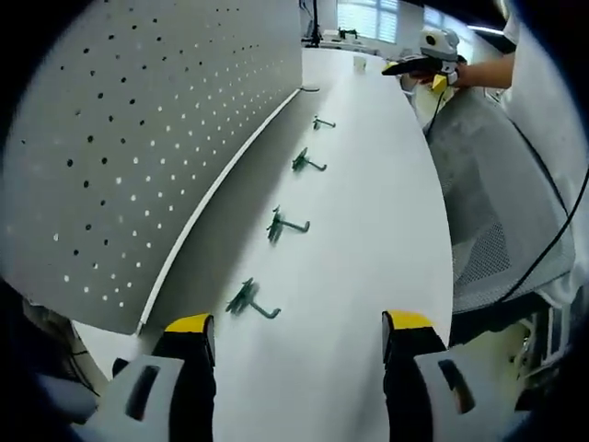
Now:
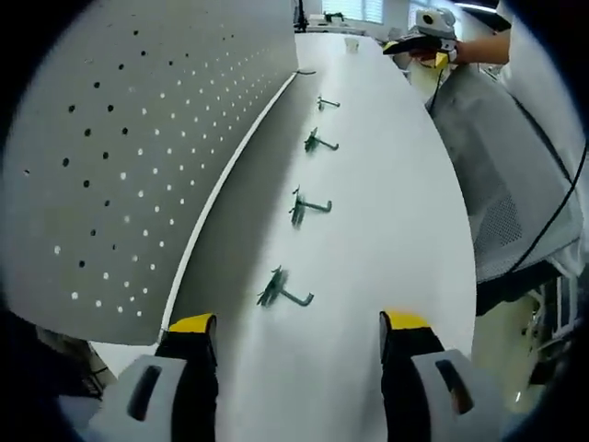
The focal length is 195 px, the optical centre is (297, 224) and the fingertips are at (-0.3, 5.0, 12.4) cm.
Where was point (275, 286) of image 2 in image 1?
[245, 297]
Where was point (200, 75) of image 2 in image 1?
[198, 89]
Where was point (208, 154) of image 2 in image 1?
[200, 166]
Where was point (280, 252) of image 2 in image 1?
[255, 264]
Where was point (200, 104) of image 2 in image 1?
[195, 118]
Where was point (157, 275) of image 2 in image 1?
[142, 273]
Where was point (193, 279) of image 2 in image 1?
[174, 281]
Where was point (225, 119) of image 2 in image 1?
[220, 133]
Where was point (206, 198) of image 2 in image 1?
[194, 208]
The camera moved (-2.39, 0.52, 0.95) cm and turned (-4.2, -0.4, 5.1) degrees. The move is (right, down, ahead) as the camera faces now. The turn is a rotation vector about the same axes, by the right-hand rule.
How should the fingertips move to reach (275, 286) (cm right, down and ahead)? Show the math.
In image 1: (245, 297)
Lens distortion: too large to triangulate
Depth by eye ~ 18.4 cm
Right of the camera ~ -2.1 cm
Down from the camera ~ 6.1 cm
Offset = (right, down, depth) - fingertips = (-2.1, 6.1, 18.4) - (-0.3, 5.0, 12.4) = (-1.8, 1.1, 6.0) cm
Between the fingers? no
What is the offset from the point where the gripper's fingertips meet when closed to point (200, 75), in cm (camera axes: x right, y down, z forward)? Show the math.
In image 1: (198, 89)
Lens distortion: too large to triangulate
Depth by eye ~ 14.8 cm
Right of the camera ~ -10.8 cm
Down from the camera ~ -16.6 cm
Offset = (right, down, depth) - fingertips = (-10.8, -16.6, 14.8) - (-0.3, 5.0, 12.4) = (-10.5, -21.6, 2.4) cm
Between the fingers? no
